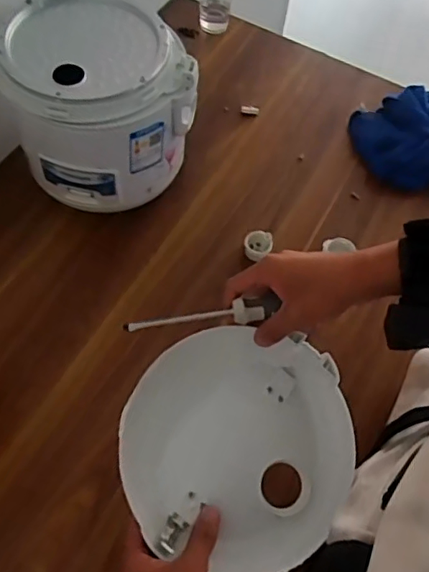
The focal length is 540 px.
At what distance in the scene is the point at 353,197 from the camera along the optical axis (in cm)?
76.0

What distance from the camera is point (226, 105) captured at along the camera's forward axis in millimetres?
843

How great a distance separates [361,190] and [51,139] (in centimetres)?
42.9

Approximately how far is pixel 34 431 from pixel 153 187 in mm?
322

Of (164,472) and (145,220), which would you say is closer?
(164,472)

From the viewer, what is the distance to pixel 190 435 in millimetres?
483

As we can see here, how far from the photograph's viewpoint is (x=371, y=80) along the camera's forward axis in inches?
34.95

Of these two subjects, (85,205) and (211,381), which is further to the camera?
(85,205)

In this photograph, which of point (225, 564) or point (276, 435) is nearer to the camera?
point (225, 564)

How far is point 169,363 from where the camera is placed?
0.475m

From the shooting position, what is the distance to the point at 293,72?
0.883m

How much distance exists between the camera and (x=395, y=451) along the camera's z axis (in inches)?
18.34

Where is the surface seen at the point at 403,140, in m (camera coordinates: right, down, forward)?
(0.274, -0.211, 0.772)

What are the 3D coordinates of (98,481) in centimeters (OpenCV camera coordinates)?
(-11.9, 19.8, 55.3)

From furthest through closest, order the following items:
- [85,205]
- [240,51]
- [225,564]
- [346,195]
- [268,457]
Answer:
[240,51] > [346,195] > [85,205] > [268,457] > [225,564]

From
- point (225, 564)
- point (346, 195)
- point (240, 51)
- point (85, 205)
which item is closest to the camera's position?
point (225, 564)

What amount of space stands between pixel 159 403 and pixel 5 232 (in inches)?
16.07

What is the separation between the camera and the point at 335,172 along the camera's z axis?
77.1cm

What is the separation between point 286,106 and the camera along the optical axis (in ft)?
2.801

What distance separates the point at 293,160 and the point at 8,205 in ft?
1.358

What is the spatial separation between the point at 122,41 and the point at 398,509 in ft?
1.818

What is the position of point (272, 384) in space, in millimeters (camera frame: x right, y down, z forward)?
(55, 92, 507)

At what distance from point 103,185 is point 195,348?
0.851 ft
